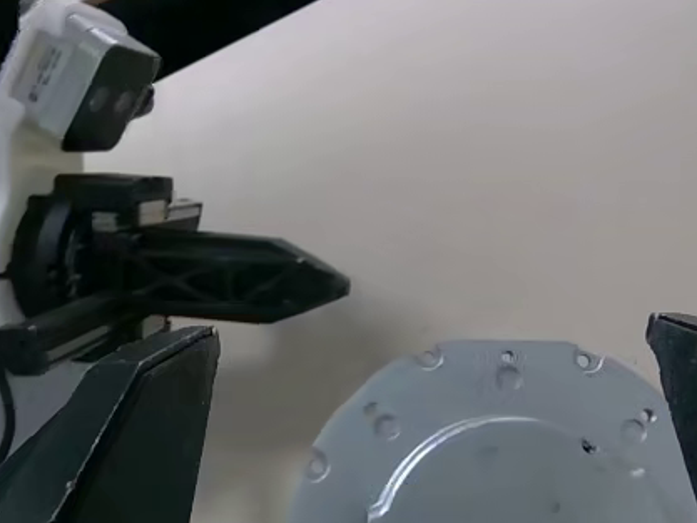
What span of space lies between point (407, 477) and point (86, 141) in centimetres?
18.3

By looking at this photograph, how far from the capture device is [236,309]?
233mm

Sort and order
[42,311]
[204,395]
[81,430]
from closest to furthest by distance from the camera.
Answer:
[81,430] → [204,395] → [42,311]

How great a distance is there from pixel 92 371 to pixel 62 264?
0.524ft

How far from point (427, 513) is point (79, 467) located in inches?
2.49

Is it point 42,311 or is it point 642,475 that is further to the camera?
point 42,311

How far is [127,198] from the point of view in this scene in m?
0.235

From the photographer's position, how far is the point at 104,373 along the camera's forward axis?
8.1 cm

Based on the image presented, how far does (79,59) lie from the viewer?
0.222m

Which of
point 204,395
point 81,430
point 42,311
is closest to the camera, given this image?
point 81,430

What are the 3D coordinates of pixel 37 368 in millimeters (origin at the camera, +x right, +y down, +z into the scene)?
(-102, 35, 216)

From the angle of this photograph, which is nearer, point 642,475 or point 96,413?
point 96,413

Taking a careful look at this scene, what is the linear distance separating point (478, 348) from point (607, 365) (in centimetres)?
2.3

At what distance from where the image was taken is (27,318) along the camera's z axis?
0.224 meters

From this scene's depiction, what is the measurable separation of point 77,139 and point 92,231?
0.109ft

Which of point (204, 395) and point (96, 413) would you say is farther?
point (204, 395)

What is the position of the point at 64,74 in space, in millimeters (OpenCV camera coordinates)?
(-96, -64, 224)

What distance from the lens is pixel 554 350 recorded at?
0.398 feet

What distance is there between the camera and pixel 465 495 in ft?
0.357

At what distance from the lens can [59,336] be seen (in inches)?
8.48

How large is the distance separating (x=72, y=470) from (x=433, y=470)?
0.065m

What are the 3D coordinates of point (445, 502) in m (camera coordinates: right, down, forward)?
(0.016, 0.040, 0.109)

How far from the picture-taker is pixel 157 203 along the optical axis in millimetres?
257
